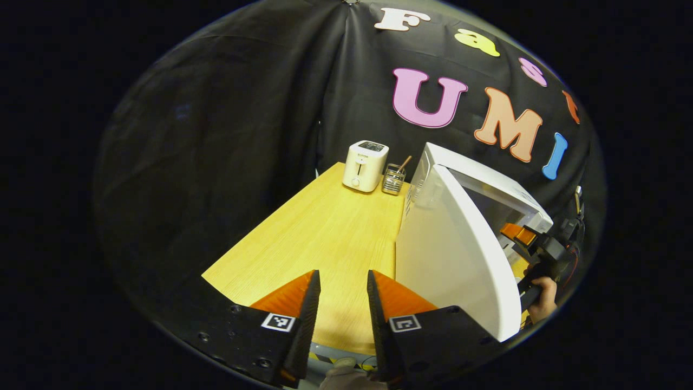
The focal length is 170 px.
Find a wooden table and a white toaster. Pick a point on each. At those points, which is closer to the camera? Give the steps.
Wooden table: at (319, 244), depth: about 36.7 cm
White toaster: at (365, 165), depth: about 54.3 cm
Depths: 36.7 < 54.3
Answer: wooden table
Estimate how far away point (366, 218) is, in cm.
48.0
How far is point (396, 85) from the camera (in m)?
0.580
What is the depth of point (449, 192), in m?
0.213
